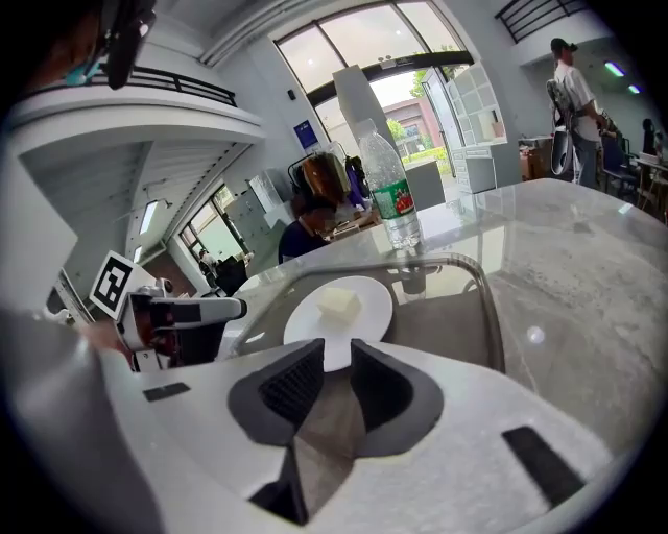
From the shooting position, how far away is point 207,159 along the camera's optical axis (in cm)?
228.8

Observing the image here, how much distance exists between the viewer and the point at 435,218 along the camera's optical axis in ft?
1.084

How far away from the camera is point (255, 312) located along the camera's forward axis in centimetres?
33.9

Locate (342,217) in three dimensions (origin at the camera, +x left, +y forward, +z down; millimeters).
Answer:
(-122, 2721, -779)

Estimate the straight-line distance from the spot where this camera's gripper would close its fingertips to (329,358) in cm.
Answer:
7.5

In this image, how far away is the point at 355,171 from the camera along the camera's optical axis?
7.749ft

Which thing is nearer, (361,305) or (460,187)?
(361,305)

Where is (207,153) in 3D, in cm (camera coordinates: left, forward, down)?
(244.5, 213.6, -204.7)

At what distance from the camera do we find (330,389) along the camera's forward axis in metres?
0.133

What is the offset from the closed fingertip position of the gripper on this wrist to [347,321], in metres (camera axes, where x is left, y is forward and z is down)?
(-0.021, 0.084, 0.023)

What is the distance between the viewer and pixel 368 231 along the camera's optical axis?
44.3cm

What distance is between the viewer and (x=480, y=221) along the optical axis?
0.786ft

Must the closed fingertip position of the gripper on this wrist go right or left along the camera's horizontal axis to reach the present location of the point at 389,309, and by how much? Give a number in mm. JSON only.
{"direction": "right", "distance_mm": 69}

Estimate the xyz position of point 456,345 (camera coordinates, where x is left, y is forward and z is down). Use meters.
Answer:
(-0.111, 0.114, 0.078)

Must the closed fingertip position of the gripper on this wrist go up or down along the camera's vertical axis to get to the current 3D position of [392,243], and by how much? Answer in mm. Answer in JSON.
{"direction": "up", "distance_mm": 87}

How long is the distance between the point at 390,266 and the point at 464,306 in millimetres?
136

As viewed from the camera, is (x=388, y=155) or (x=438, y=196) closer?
(x=388, y=155)

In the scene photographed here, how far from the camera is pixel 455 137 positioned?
7.025 feet

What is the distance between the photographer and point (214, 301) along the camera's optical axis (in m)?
0.149

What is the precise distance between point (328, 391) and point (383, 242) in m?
0.298

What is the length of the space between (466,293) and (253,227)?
344.1 centimetres

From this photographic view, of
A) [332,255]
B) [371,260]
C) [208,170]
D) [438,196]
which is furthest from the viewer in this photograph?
[208,170]

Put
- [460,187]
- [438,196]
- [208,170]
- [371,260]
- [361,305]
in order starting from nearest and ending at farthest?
[361,305]
[371,260]
[438,196]
[460,187]
[208,170]

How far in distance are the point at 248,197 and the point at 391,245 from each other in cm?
318.8

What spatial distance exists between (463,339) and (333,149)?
2.841m

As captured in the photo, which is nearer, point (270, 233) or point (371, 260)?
point (371, 260)

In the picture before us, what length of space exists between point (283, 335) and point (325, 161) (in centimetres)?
271.7
